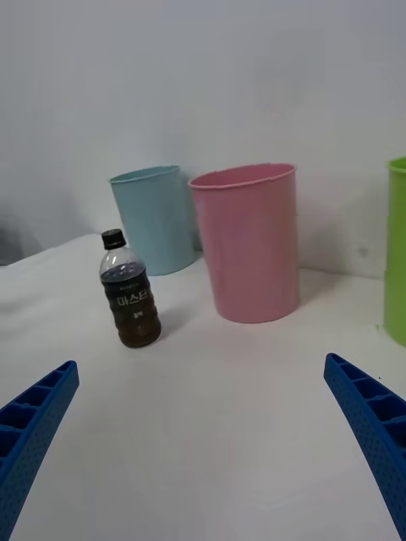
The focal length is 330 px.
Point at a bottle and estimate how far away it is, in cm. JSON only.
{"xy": [127, 288], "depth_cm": 47.5}
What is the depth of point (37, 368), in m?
0.515
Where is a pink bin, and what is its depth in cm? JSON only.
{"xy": [247, 228], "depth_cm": 45.8}
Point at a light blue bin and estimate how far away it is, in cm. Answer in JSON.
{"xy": [154, 215], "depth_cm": 70.3}
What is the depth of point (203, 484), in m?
0.305
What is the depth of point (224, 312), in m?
0.550
